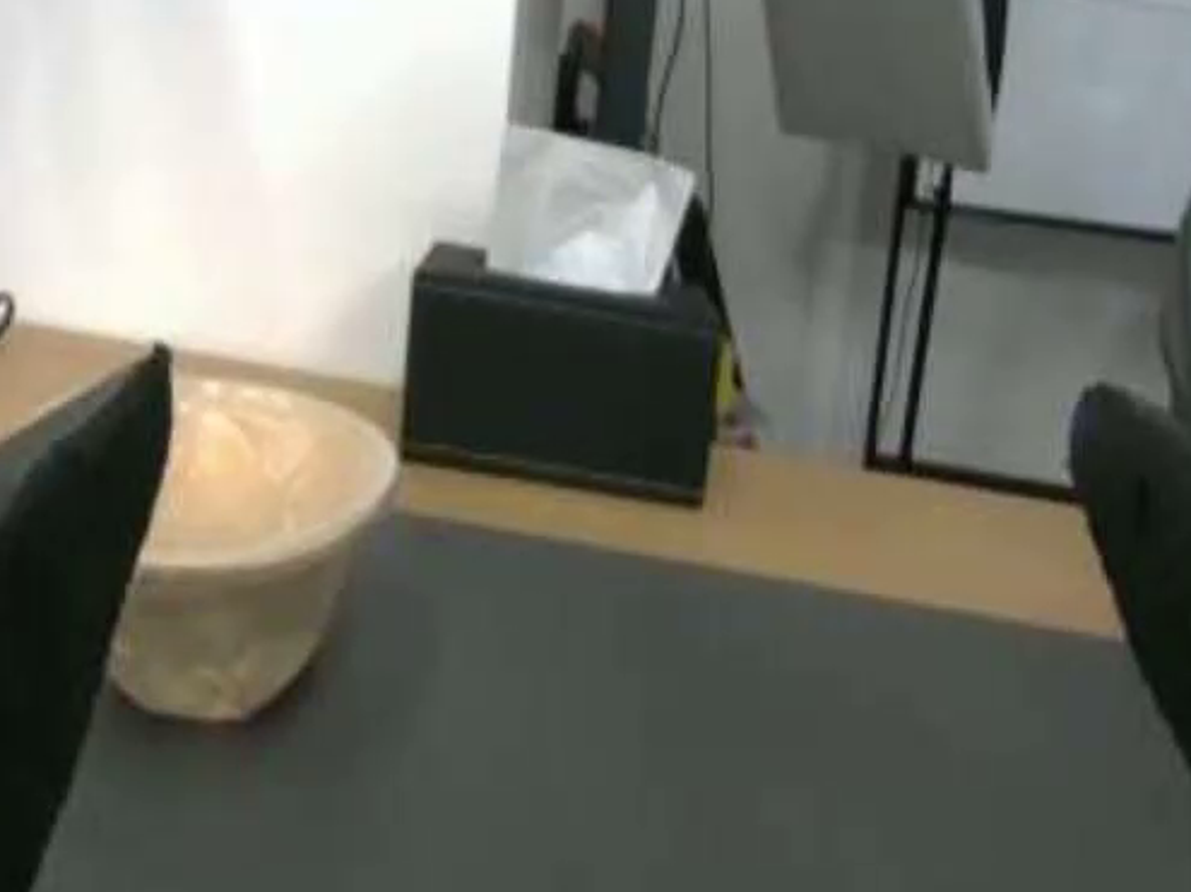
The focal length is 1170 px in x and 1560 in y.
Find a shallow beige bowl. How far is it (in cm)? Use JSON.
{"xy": [246, 571], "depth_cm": 40.1}
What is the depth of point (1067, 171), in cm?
258.6
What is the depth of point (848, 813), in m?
0.462
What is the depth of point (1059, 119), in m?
2.576
